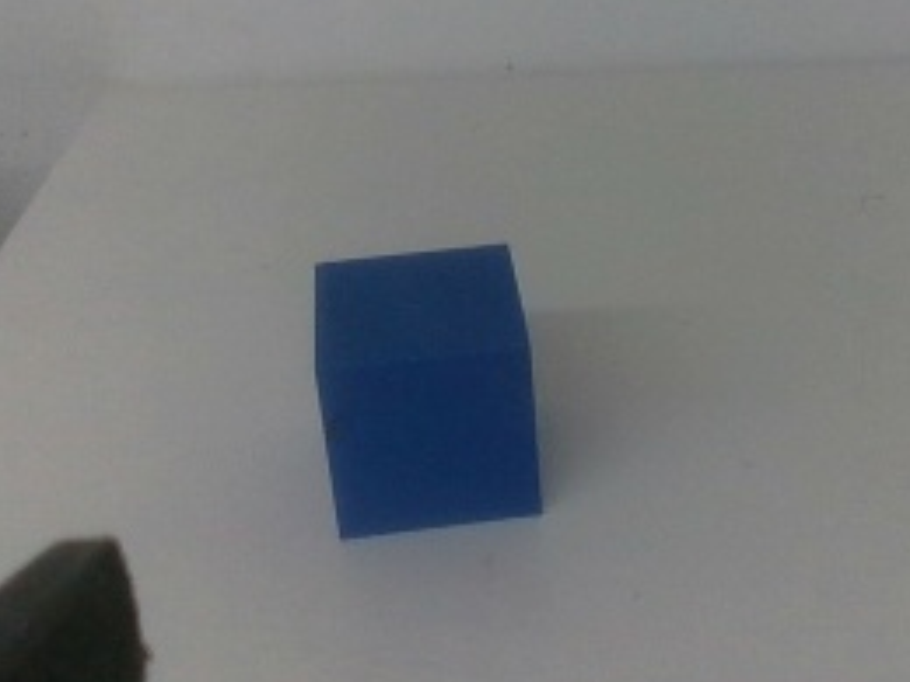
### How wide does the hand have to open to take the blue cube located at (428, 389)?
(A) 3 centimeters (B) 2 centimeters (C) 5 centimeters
C

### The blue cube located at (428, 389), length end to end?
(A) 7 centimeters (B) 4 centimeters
A

